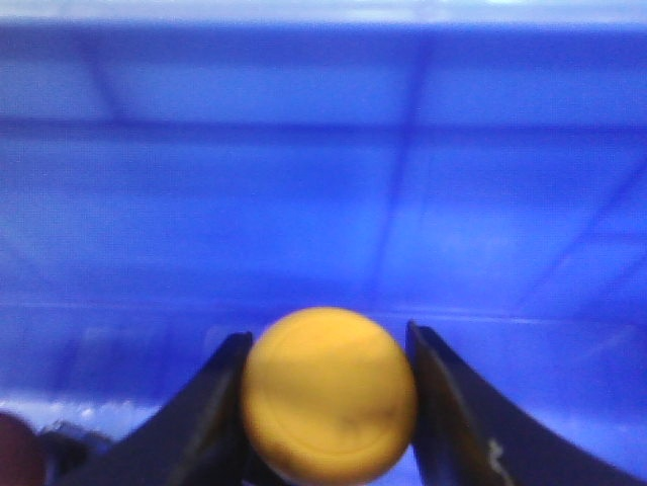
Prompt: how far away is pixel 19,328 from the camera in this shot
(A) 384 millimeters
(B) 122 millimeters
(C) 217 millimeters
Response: C

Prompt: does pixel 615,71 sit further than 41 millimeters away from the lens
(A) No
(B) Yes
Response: B

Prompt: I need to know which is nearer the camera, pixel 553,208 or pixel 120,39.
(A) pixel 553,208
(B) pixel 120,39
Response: B

